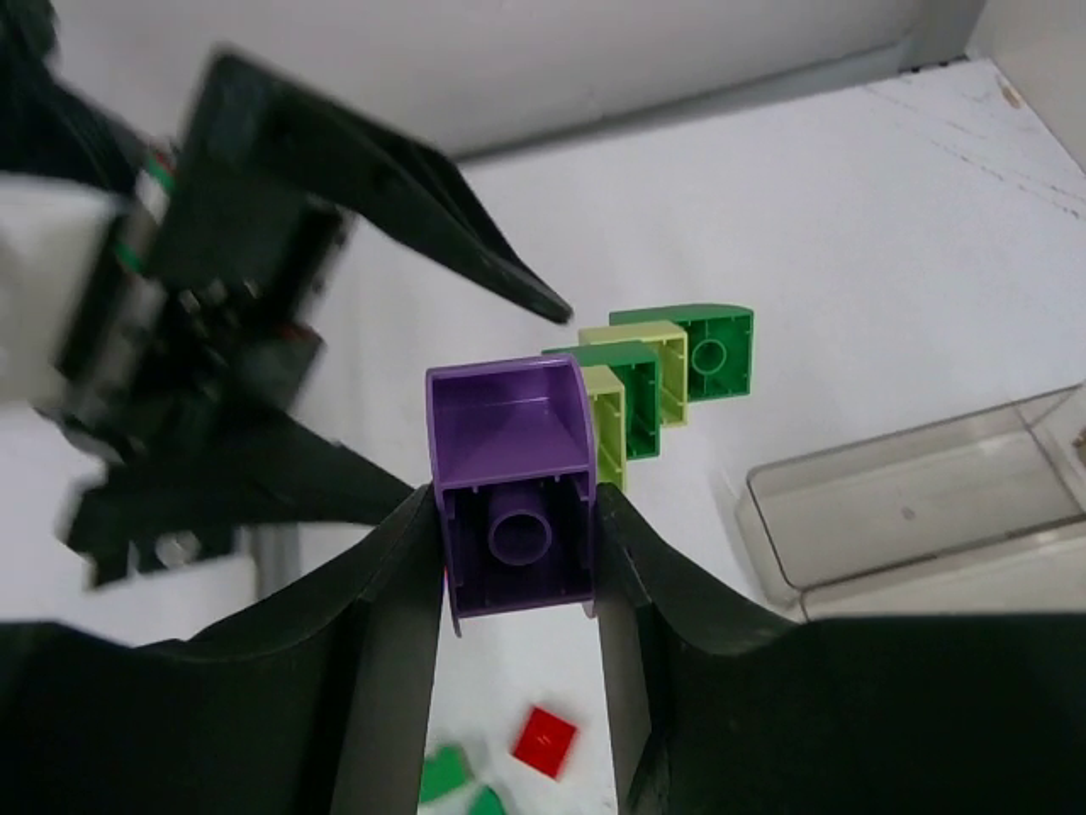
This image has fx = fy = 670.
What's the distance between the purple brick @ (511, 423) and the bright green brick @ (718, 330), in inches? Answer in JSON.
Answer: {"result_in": 4.4}
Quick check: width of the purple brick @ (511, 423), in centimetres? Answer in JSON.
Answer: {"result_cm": 3.1}
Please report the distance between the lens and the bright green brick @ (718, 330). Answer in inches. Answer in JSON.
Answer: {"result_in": 9.0}
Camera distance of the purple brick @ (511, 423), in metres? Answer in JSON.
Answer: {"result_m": 0.145}
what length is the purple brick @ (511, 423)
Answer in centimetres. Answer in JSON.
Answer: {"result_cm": 5.3}
